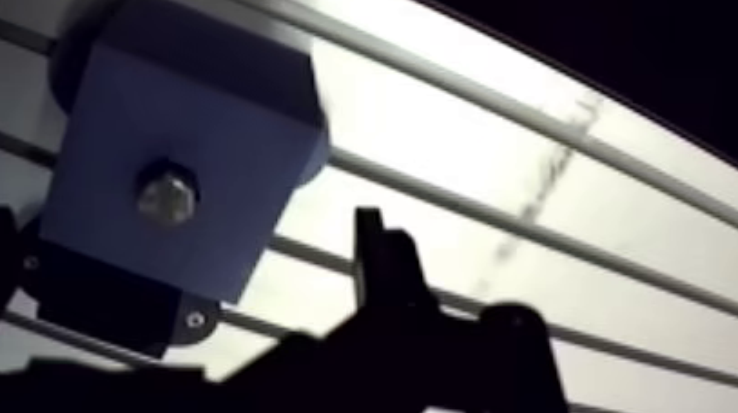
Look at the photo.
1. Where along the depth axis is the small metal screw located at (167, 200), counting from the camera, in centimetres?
Approximately 21.3 centimetres.
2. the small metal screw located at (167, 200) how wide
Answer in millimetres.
Approximately 19 millimetres.
